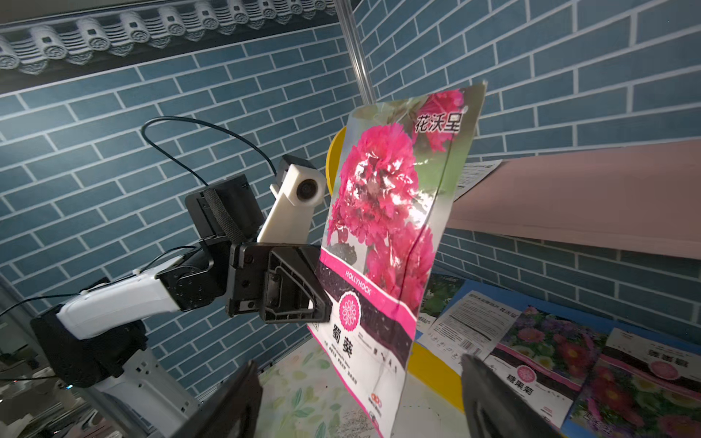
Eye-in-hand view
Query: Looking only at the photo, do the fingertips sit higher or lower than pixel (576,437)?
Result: higher
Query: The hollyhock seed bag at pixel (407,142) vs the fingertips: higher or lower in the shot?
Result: higher
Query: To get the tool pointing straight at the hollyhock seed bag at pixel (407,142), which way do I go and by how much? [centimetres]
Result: right 3.2 cm and up 6.3 cm
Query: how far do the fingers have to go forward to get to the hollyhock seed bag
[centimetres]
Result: 9.7 cm
